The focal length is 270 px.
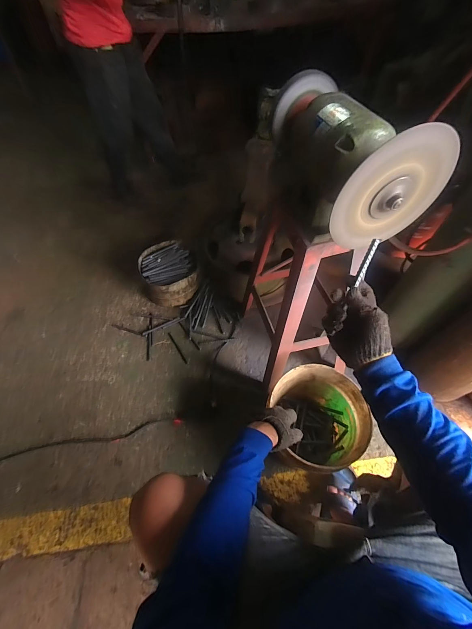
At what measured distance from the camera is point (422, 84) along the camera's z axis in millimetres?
1294

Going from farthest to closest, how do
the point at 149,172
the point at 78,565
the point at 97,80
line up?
1. the point at 149,172
2. the point at 97,80
3. the point at 78,565

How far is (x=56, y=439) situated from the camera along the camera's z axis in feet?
3.225

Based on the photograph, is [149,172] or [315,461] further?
[149,172]

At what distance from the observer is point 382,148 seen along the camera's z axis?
15.64 inches

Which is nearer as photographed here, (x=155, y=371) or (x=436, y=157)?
(x=436, y=157)

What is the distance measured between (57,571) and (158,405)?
54.3 centimetres

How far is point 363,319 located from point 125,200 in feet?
5.716

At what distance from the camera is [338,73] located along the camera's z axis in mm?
2077

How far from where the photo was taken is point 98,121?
147.6cm

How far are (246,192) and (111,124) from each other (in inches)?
38.73

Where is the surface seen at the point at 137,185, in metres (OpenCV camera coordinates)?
(-0.653, -0.854, 1.764)

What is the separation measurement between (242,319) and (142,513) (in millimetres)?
907

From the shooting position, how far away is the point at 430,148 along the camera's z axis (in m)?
0.414

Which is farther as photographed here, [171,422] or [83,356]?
[83,356]

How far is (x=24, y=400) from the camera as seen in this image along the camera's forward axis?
109.6 centimetres

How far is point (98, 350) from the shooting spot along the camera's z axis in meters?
1.199

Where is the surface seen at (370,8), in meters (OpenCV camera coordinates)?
(0.929, -2.114, 1.842)

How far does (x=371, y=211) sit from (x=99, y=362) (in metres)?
1.162

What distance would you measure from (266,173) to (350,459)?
40.38 inches

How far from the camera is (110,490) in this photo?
90.8 centimetres

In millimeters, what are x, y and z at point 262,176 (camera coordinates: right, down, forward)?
(106, -545, 1050)

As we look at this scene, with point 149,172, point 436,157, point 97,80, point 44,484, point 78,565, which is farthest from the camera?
point 149,172
